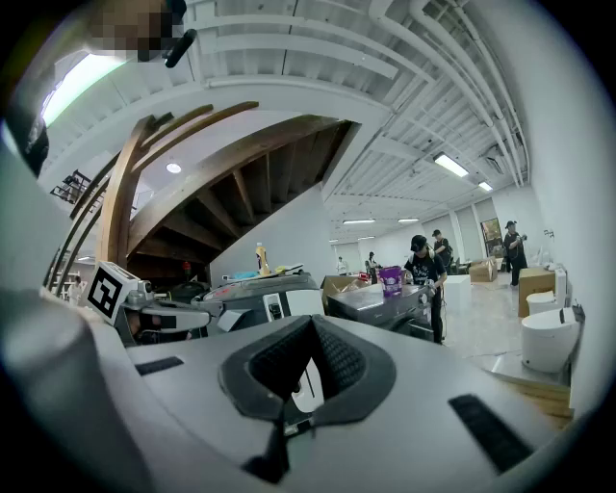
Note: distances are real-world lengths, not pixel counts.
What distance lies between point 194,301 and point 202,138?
1.069m

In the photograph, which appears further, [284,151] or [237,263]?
[237,263]

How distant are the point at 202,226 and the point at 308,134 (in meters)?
1.309

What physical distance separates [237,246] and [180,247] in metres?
0.734

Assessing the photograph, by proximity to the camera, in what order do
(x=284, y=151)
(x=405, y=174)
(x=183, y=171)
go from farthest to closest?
(x=405, y=174) > (x=284, y=151) > (x=183, y=171)

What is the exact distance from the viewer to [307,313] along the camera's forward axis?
754 mm

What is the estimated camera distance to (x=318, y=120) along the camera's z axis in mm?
1014

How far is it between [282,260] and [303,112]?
1.728 m

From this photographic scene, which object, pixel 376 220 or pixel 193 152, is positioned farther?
pixel 376 220

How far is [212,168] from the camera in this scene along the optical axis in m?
0.739

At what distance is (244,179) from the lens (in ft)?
3.868

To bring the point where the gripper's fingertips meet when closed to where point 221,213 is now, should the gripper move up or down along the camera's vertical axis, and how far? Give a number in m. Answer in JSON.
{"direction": "up", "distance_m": 0.363}

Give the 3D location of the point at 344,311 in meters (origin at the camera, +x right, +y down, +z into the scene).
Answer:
(0.204, 0.414, 0.871)

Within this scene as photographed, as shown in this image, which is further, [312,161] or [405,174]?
[405,174]

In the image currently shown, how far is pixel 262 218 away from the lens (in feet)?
6.545

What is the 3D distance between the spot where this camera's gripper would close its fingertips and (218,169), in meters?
1.004

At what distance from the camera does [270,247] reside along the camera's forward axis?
199.0 centimetres

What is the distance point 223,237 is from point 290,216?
0.988 meters

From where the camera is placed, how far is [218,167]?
750 mm

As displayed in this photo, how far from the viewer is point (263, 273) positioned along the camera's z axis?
887 mm

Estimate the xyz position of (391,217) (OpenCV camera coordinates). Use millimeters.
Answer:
(2909, -1075, 4920)

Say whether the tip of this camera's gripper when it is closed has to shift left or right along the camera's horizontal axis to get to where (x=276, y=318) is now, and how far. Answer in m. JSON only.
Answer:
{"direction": "left", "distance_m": 0.164}

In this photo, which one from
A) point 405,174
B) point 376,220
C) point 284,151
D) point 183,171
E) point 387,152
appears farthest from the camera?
point 376,220

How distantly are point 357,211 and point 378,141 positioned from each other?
9.410 ft

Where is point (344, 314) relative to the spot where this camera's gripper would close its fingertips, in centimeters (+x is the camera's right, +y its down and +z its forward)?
(21.3, 38.3, 76.8)

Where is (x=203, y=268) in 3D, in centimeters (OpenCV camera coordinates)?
(-146.7, 29.5, 170.3)

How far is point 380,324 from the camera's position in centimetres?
69.8
